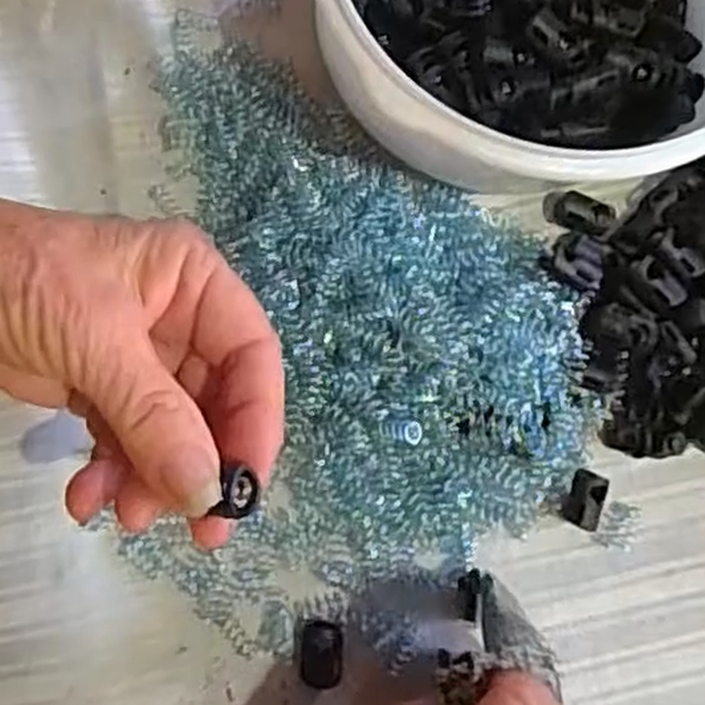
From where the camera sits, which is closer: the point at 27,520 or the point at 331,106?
the point at 27,520

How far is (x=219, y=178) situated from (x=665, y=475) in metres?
0.197

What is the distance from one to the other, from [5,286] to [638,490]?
0.235 metres

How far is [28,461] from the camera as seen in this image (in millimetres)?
290

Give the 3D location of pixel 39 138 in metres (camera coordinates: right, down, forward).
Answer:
(-0.119, -0.081, 0.306)

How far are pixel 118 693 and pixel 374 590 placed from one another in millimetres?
95

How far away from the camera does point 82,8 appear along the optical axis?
313 millimetres

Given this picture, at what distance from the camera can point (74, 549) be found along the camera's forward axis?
293 mm

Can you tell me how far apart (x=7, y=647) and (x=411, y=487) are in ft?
0.491

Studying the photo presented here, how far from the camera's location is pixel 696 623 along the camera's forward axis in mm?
333

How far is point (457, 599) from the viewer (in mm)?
318

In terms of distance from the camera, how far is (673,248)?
32.0 centimetres

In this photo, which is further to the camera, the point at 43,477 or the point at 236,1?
the point at 236,1

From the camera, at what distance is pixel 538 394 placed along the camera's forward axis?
1.027 ft

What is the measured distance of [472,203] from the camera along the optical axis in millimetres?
323

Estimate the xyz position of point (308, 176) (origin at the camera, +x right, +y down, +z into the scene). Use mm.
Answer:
(-16, -63, 300)

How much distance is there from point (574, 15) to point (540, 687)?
0.710 feet

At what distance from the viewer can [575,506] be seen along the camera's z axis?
324 millimetres

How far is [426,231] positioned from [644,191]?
9.3 cm

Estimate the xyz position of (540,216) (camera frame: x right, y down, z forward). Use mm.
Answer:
(71, -53, 335)
